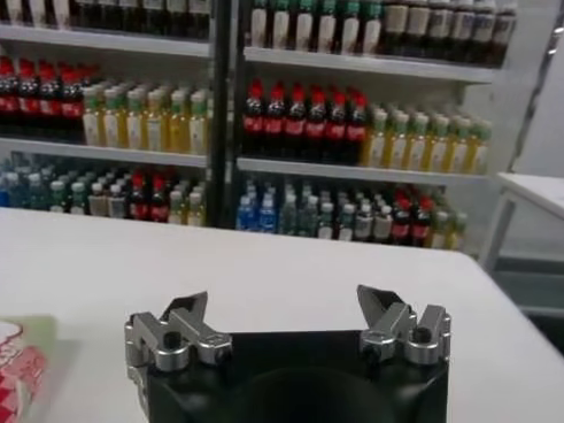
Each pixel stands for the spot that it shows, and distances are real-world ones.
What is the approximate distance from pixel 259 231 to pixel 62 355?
3.497ft

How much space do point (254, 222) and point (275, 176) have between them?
10.42 inches

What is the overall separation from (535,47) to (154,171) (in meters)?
1.350

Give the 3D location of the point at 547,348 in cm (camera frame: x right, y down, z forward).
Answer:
(30.8, 15.9, 44.2)

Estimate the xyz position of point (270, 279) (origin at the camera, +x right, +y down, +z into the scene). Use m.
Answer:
(-0.016, 0.093, 0.516)

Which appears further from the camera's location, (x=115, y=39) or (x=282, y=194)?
(x=282, y=194)

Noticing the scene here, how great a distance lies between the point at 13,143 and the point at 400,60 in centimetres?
133.6

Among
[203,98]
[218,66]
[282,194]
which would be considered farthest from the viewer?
[282,194]

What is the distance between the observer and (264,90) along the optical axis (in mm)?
1482

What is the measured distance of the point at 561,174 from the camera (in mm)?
1944

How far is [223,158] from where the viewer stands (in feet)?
4.129

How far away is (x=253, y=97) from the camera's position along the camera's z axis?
1279mm

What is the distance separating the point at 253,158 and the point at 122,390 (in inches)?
41.35

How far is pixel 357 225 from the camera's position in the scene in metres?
1.408

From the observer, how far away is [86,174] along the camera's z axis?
1485 millimetres

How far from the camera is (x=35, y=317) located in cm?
39.1

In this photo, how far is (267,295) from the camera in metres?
0.483

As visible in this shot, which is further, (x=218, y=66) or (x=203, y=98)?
(x=203, y=98)

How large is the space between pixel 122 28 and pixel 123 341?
116.8cm

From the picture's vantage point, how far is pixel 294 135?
1.325 metres

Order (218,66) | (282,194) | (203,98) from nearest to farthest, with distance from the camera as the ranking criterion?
(218,66) < (203,98) < (282,194)

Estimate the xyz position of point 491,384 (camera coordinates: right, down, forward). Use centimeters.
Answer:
(21.1, 17.4, 38.3)
